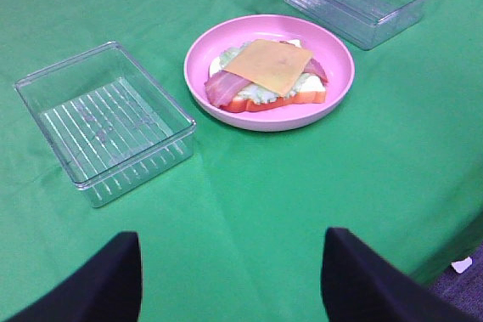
Question: Does reaching the sandwich at column 258, row 76 mean moving the hand left or right?
Answer: right

Question: The bacon at column 224, row 84: still ahead of the fingertips after they advance 0.83 m in the direction they face?
Answer: no

Question: Does the ray from the fingers go within 0.02 m of the bacon at column 224, row 84?
Answer: no

